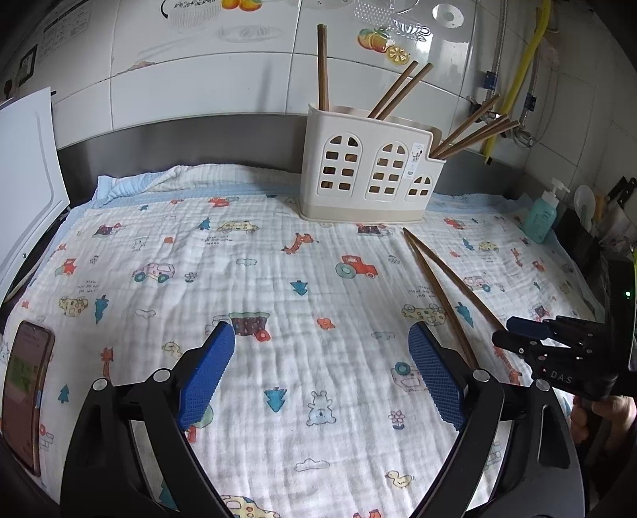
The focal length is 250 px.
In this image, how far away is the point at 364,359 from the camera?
0.595ft

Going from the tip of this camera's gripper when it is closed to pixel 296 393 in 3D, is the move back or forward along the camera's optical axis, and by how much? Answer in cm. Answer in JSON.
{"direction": "forward", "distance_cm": 2.4}

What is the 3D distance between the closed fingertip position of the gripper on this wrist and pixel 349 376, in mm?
70

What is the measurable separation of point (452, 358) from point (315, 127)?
0.248 m

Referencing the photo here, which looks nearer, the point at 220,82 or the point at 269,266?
the point at 269,266

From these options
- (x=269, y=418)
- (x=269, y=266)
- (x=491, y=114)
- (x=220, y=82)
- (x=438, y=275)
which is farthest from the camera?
(x=491, y=114)

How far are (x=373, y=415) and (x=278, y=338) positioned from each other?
0.095m

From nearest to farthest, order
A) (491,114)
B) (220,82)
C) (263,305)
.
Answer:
(263,305) → (220,82) → (491,114)

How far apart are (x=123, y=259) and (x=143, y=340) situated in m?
0.118

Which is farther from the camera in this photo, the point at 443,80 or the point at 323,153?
the point at 443,80

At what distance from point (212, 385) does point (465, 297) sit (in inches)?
10.48

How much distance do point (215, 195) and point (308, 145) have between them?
162mm

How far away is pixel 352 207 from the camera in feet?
1.024

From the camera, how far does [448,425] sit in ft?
0.453

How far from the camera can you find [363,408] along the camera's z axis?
0.150 meters

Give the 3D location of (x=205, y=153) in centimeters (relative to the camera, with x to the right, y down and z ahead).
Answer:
(-19.1, -17.2, 34.6)

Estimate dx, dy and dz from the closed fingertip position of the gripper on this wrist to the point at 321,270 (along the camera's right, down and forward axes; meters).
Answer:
(0.000, -0.022, 0.120)

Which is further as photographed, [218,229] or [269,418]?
[218,229]

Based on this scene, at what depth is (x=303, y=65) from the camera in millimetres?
301

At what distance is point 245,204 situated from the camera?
12.81 inches

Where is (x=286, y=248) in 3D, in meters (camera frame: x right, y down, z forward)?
(-0.038, -0.011, 0.270)

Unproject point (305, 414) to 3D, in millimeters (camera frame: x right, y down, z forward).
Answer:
(-11, 107, 143)

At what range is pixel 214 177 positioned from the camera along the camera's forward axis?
34.3 centimetres

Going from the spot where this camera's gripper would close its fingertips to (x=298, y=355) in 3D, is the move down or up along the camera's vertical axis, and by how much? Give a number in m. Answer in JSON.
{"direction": "down", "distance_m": 0.040}

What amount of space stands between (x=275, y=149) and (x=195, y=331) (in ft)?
1.010

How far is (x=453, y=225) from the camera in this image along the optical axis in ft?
1.225

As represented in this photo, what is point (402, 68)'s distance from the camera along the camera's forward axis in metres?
0.319
